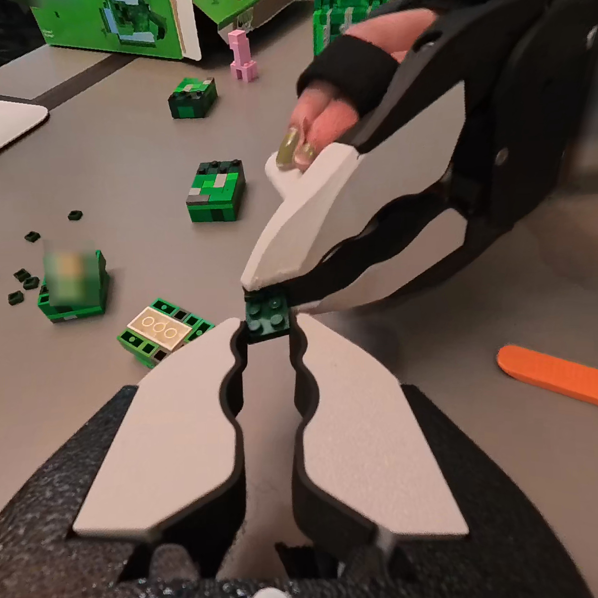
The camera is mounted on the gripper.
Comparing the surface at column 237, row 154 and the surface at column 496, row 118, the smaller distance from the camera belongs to the surface at column 496, row 118.
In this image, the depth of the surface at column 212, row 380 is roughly 9.3 centimetres.
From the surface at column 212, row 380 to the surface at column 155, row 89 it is 44.7 centimetres.
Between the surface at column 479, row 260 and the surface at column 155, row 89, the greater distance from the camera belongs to the surface at column 155, row 89.
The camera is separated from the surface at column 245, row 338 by 12.3 centimetres.
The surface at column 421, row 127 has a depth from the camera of 13.4 centimetres.
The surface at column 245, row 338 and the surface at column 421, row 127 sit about 8.8 centimetres from each other.
